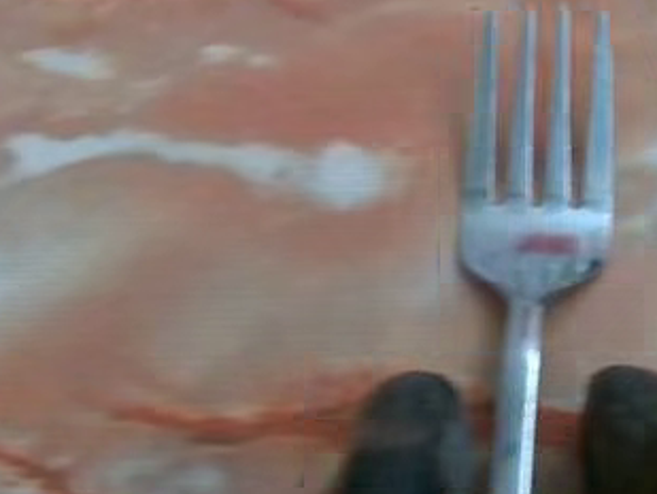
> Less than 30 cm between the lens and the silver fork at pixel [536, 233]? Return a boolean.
True
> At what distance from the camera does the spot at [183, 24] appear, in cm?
The spot at [183, 24] appears at a camera distance of 18.1 cm.
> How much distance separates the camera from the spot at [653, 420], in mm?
The distance from the camera to the spot at [653, 420] is 87 mm.
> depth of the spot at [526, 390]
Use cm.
The distance from the camera to the spot at [526, 390] is 10.5 cm.
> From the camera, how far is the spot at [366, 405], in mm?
The spot at [366, 405] appears at a camera distance of 105 mm.
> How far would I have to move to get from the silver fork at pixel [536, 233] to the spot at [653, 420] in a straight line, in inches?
The silver fork at pixel [536, 233] and the spot at [653, 420] are 1.6 in apart.
